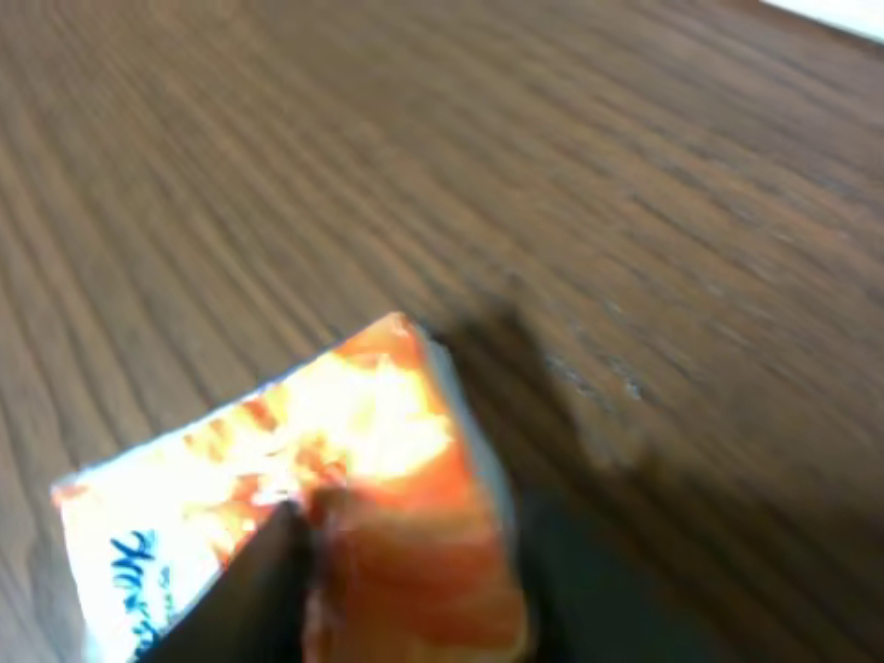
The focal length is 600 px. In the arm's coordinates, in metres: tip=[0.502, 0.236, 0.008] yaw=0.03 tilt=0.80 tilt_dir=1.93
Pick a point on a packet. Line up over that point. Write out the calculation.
Packet: pixel (350, 459)
Spot straight below the gripper: (398, 548)
Offset right in the image ≈ -0.002 m
Offset up in the image ≈ 0.012 m
Image right, in the arm's axes = (cos(yaw), sin(yaw)) = (cos(0.03), sin(0.03)) = (1.000, 0.030)
Image up, in the arm's axes = (-sin(yaw), cos(yaw)) = (-0.030, 1.000)
Move = offset right × image right + offset up × image up = -0.002 × (1.000, 0.030) + 0.012 × (-0.030, 1.000) = (-0.002, 0.012) m
Goal = tip + move = (0.502, 0.236) + (-0.002, 0.012) = (0.500, 0.248) m
Length of the move = √((-0.002)² + 0.012²) = 0.012 m
Lined up before the move (within 0.02 m)? 0.012 < 0.02, so yes
